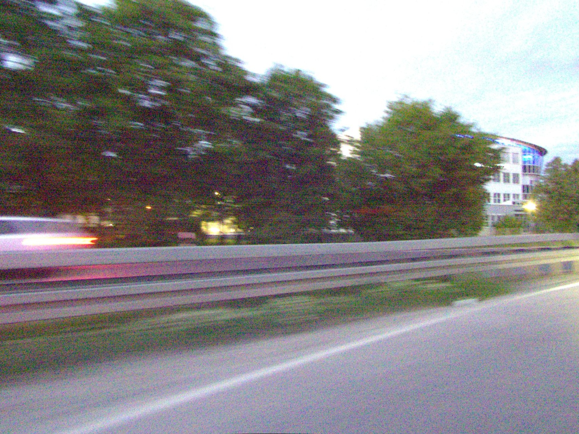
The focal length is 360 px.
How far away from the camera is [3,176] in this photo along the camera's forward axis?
12749 millimetres

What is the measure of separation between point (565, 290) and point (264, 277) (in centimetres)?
756

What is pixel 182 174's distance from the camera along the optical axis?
1719 cm

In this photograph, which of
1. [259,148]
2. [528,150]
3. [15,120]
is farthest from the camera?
[528,150]

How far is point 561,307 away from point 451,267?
76.6 inches

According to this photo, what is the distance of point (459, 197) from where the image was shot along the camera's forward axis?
2642 cm

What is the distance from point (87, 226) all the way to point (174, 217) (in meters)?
6.89

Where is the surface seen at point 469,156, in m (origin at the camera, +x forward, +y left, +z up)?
(23.46, -11.57, 3.72)

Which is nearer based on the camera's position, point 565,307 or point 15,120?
point 565,307

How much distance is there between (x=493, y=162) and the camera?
23271mm

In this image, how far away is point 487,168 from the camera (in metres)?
23.5

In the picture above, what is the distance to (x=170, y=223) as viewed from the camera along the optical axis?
16.6 metres

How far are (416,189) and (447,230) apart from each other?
3573mm

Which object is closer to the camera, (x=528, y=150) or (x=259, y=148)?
(x=259, y=148)

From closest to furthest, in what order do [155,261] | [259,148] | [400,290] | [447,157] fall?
[155,261]
[400,290]
[259,148]
[447,157]

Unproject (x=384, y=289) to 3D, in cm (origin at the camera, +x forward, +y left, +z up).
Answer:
(642, -168, -125)

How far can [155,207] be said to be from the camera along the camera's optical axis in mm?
16102

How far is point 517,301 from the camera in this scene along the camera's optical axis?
734 centimetres

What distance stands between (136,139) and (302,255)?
1179 centimetres

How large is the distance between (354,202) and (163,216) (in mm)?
13046

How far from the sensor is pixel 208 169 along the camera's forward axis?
701 inches

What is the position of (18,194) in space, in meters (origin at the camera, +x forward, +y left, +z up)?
(15.59, 12.27, 0.99)
